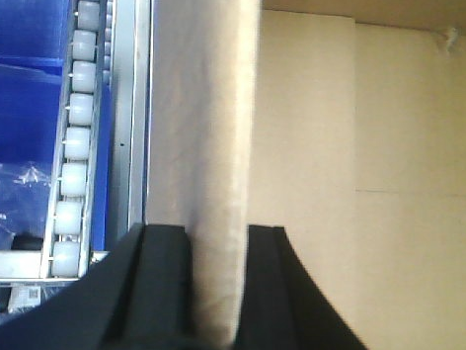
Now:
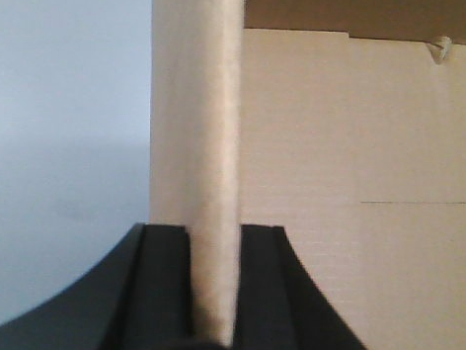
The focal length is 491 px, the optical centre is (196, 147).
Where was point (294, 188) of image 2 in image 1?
[286, 143]
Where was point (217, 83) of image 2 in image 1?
moved
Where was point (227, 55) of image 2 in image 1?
moved
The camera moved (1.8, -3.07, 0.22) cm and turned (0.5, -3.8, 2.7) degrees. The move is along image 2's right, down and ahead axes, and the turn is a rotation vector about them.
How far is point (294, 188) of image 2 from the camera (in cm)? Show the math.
In image 1: (286, 143)
Lens distortion: small
Corrected for the turn = (286, 143) rotated by (-0.5, 3.8, -2.7) degrees = (320, 142)
Shift in y = 142 - 188 = -46 px
Pixels from centre = 142 - 147 = -5 px
Depth = (focal length * move down - pixels from centre * move ahead) / shift = (491 * (-3.07) - (-5) * 0.22) / (-46) = (-1507.37 - (-1.1)) / (-46) = -1506.27 / (-46) = 32.7 cm
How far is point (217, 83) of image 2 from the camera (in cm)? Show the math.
In image 1: it moved, so can't triangulate
Estimated depth ≈ 9.6 cm
